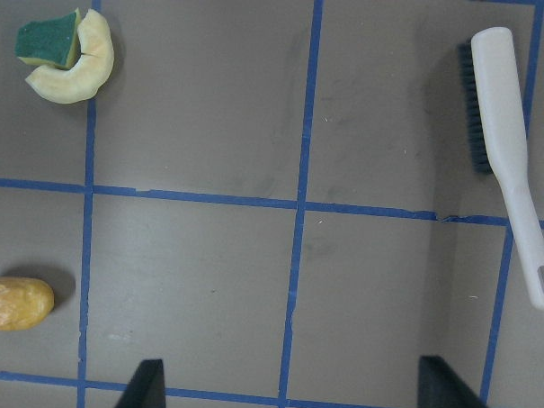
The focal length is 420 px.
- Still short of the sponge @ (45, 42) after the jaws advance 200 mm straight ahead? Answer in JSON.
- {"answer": true}
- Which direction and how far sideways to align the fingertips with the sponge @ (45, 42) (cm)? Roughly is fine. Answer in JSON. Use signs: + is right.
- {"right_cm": -24}
